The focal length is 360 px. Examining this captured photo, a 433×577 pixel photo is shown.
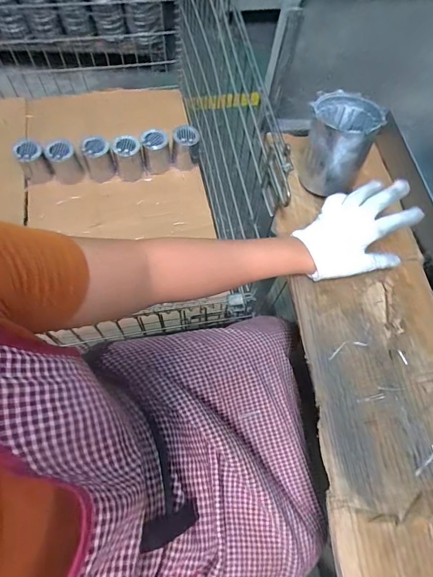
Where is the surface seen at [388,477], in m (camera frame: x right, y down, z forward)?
(0.194, 0.214, 0.405)

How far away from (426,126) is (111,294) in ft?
1.77

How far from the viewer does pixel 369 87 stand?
2.036ft

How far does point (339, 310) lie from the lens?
48.5cm

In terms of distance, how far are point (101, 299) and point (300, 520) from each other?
1.516 ft

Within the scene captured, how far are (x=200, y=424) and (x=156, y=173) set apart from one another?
93.0cm

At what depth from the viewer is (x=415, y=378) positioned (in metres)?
0.46

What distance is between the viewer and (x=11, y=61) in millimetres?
1448

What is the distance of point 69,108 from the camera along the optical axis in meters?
1.27

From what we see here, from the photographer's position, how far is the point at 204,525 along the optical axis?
1.527 ft

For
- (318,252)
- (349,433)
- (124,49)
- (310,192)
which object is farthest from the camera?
(124,49)

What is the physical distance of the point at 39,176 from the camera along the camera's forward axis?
1.16 metres

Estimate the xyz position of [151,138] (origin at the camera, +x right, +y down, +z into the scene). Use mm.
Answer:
(-206, -472, 1125)

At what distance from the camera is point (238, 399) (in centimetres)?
59.4

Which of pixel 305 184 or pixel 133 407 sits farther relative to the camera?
pixel 305 184

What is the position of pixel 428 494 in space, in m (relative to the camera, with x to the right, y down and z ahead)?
(0.237, 0.230, 0.400)

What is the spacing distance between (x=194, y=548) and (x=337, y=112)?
610 millimetres

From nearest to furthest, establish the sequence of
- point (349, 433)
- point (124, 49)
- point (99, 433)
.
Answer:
point (99, 433)
point (349, 433)
point (124, 49)

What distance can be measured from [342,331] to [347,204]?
170 millimetres

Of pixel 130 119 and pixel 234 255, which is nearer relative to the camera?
pixel 234 255

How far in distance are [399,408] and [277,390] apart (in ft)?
0.78

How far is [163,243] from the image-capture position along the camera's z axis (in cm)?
42.2

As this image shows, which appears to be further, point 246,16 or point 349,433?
point 246,16
